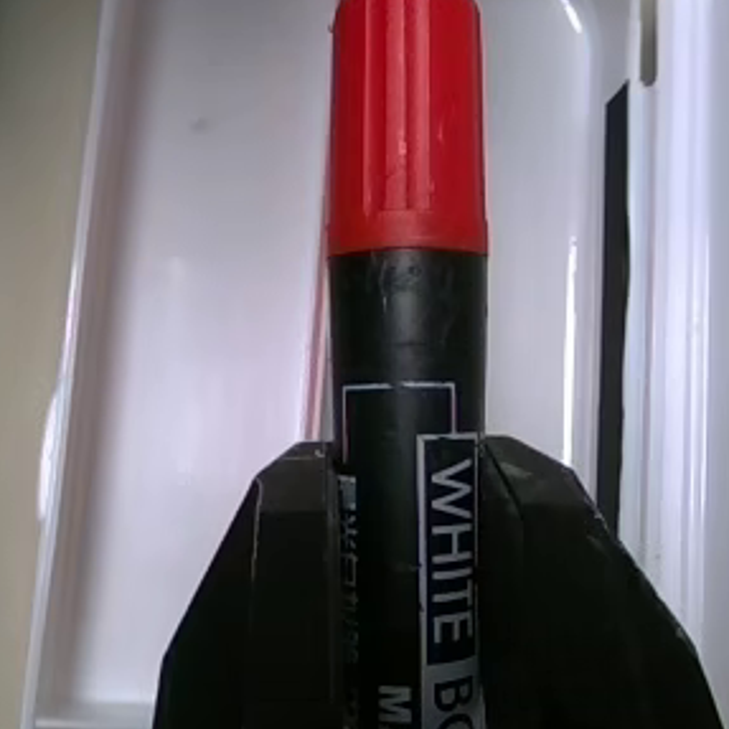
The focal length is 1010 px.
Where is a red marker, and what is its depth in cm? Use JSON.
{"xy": [407, 113], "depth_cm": 11.0}
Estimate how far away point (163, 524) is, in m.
0.153
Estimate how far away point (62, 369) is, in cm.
15.6
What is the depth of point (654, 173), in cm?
16.1
